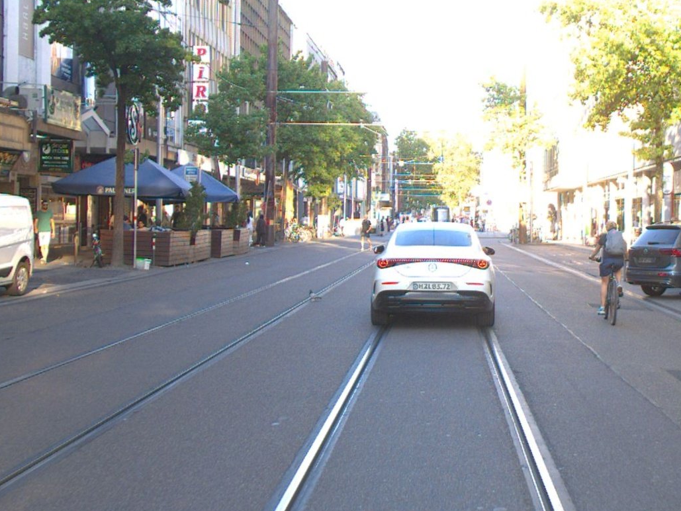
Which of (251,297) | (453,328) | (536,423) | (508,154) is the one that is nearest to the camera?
(536,423)

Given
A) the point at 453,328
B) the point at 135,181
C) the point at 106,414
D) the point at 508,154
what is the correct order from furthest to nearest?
the point at 508,154
the point at 135,181
the point at 453,328
the point at 106,414

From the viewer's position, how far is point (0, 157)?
32199 millimetres

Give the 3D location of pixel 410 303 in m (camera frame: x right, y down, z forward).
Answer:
(0.95, 0.61, 14.44)

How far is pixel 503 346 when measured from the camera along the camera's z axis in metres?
13.0

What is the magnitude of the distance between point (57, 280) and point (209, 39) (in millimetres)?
37598

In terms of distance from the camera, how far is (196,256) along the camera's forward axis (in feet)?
118

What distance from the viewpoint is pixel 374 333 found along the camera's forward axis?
14601mm

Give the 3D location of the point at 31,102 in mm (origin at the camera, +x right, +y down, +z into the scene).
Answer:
(-9085, -4329, 32728)

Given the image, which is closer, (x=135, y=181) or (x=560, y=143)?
(x=135, y=181)

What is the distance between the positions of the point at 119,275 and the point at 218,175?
2329cm

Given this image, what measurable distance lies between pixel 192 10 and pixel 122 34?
28.5 metres

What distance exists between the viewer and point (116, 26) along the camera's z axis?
29.1 m

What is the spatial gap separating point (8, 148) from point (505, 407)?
21.6 m

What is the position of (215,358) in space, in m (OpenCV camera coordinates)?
(-1.38, 1.09, 12.24)

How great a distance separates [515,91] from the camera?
2861 inches

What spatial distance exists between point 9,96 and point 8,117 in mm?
4669

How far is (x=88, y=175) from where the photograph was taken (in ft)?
114

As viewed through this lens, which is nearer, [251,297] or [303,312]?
[303,312]

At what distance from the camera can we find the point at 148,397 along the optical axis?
954cm

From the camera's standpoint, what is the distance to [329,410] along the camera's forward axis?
28.8 feet

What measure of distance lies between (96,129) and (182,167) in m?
5.69

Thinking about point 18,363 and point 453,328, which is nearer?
point 18,363
